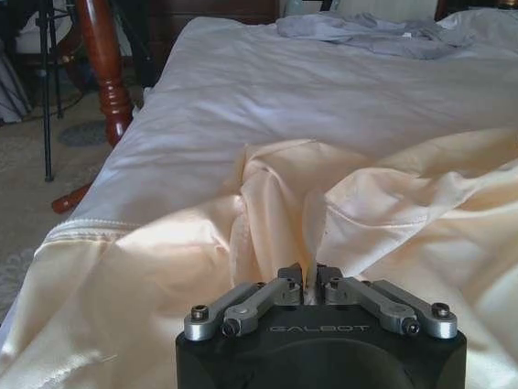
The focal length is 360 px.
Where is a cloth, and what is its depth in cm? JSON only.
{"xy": [416, 39], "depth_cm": 103.6}
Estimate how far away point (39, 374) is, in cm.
21.7
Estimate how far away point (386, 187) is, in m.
0.355
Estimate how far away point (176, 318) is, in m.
0.254
